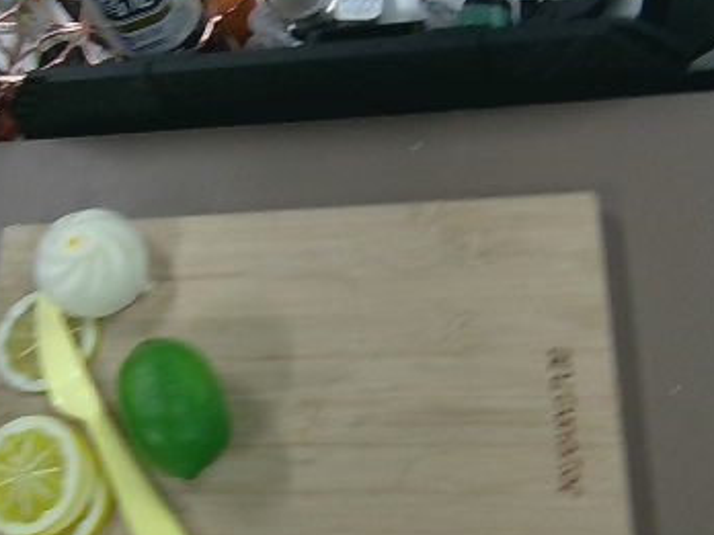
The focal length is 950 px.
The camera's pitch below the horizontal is 63°.
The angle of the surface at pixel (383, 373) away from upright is 89°.
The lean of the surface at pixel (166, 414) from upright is 73°.
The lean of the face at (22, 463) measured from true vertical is 88°.
